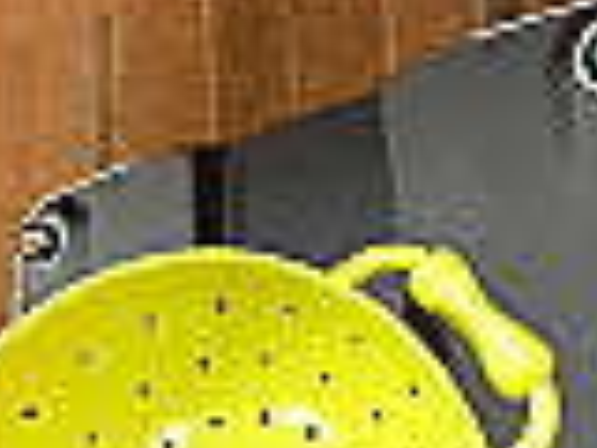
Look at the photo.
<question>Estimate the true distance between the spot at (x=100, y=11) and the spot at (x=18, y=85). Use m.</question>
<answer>Roughly 0.195 m</answer>
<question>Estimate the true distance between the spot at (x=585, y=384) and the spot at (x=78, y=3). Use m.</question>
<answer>Roughly 0.993 m</answer>
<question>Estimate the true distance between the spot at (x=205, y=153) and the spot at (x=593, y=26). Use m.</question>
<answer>Roughly 0.350 m</answer>
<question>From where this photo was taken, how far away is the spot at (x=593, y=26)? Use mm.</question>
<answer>Roughly 435 mm</answer>
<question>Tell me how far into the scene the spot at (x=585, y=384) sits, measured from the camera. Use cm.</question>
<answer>Roughly 40.0 cm</answer>
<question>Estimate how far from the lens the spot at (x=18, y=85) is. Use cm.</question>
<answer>Roughly 117.1 cm</answer>
